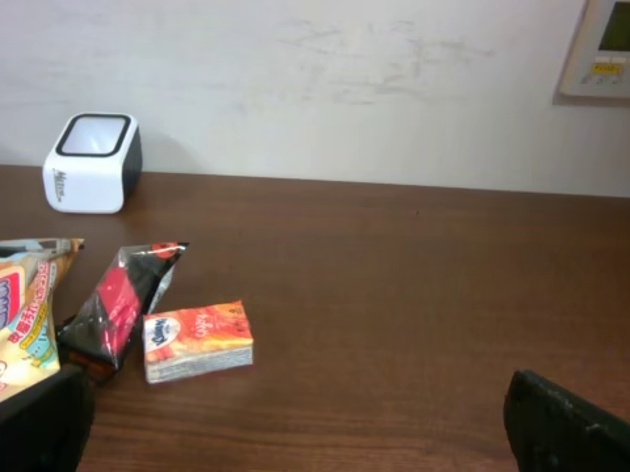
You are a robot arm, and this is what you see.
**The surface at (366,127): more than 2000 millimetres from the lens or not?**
no

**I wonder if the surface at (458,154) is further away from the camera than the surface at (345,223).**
yes

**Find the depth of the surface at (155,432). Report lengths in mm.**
approximately 262 millimetres

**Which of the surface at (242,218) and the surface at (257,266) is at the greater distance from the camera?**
the surface at (242,218)

